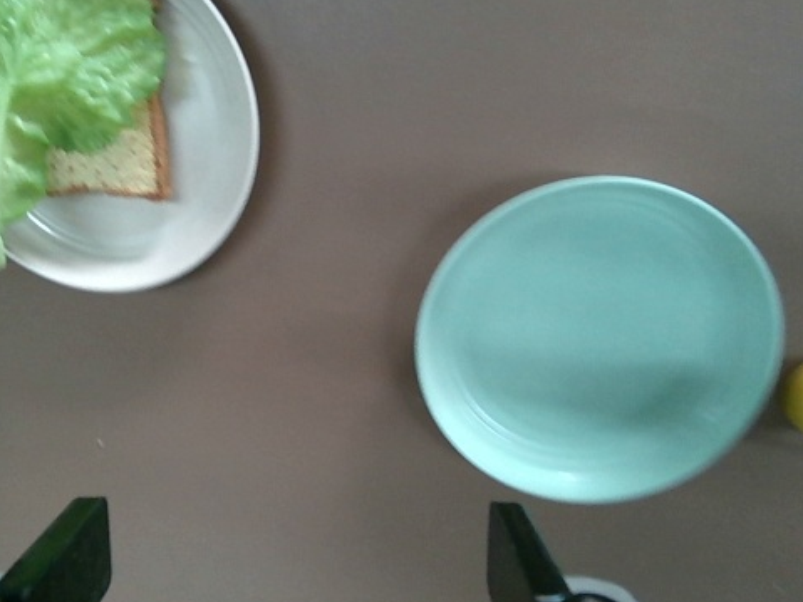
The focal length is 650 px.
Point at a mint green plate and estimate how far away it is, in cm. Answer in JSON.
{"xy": [600, 336], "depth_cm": 38.4}
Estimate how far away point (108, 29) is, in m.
0.34
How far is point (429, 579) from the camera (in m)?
0.46
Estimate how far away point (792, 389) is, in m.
0.38
